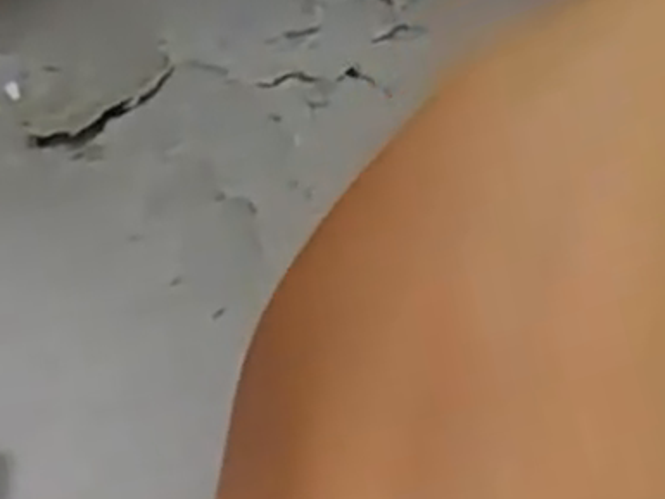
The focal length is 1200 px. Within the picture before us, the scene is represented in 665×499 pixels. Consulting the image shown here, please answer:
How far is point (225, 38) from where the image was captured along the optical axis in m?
0.33

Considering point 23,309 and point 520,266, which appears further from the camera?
point 23,309

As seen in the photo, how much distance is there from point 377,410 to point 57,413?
0.14 metres

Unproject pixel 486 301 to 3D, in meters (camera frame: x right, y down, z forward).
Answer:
(0.018, 0.006, 0.143)

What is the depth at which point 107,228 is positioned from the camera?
0.950 ft

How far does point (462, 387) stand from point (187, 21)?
21.5 centimetres

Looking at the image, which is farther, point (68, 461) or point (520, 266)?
point (68, 461)

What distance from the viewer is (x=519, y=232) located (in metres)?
0.15

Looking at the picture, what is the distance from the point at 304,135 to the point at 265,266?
4.1cm

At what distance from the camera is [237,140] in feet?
0.99

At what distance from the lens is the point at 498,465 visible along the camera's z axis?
0.14m

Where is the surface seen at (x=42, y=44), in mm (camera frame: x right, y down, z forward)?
(-79, -56, 324)

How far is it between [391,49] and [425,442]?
0.669 ft

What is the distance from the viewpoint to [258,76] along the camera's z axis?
1.027ft

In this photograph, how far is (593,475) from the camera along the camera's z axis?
0.457 ft

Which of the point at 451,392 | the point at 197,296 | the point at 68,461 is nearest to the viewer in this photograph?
the point at 451,392

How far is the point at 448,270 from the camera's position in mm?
146

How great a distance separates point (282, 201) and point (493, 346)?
6.14 inches

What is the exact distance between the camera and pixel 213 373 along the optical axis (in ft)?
0.88

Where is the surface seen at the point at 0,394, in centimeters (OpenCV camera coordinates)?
(-7.4, 3.2, 26.0)

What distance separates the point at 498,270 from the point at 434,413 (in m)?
0.02

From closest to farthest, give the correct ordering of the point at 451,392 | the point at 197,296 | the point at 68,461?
the point at 451,392, the point at 68,461, the point at 197,296
